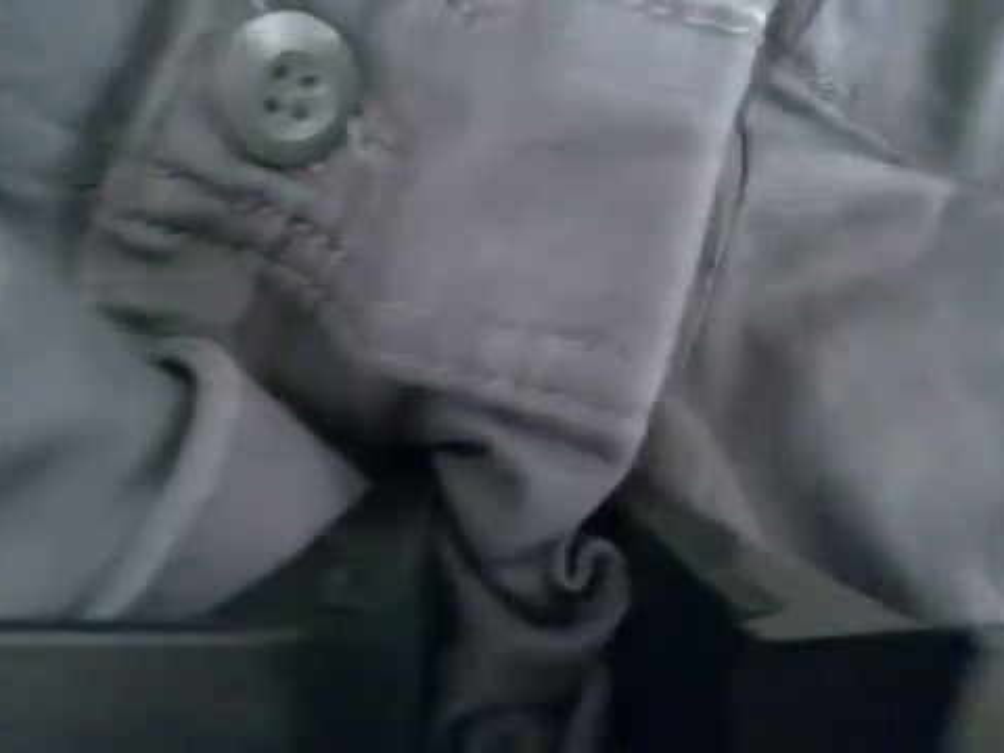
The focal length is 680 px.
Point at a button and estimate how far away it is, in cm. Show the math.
Position in the image: (287, 72)
Opposite edges: (222, 88), (358, 88)
Size in the image = 358 - 222 = 136 px
Actual size ≈ 1.9 cm
Distance = focal length · actual size / size in the image = 680 · 1.9 / 136 = 9.5 cm
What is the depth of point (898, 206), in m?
0.122
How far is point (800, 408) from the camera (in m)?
0.113
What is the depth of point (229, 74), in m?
0.095
